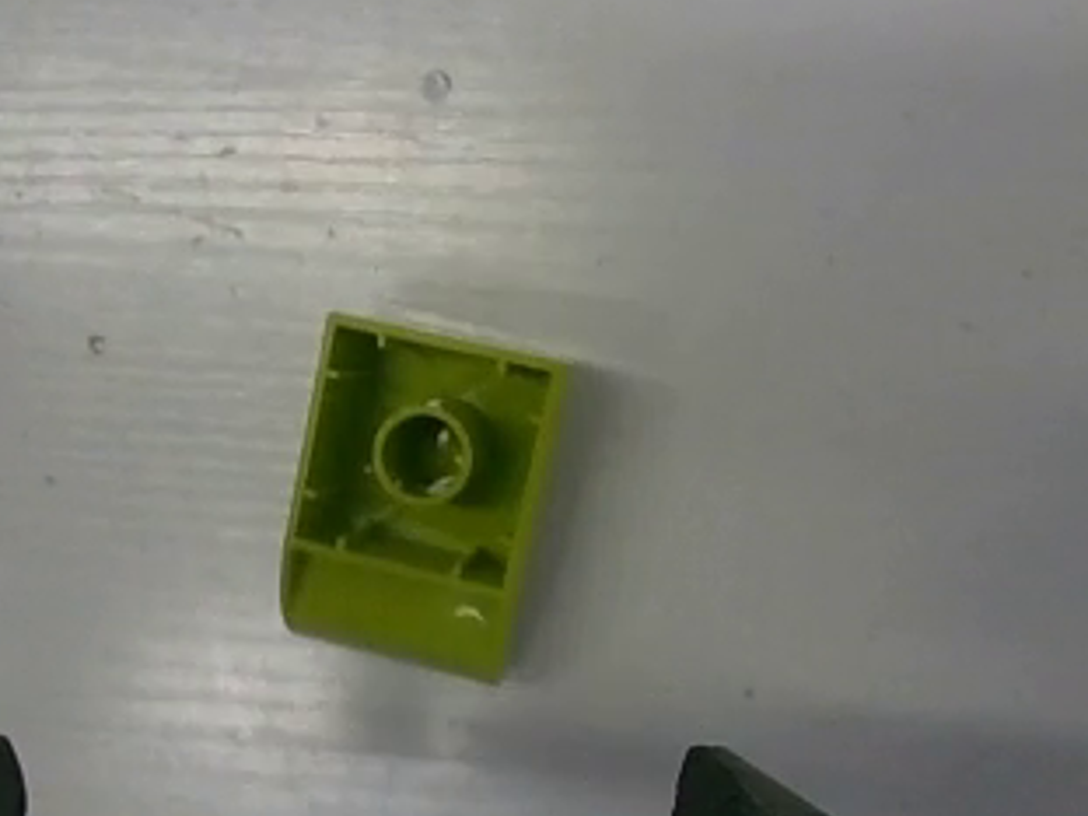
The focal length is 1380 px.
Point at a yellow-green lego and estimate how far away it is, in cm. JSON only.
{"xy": [428, 439], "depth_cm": 18.4}
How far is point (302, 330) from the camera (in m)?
0.20
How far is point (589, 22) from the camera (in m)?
0.18
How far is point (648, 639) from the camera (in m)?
0.19
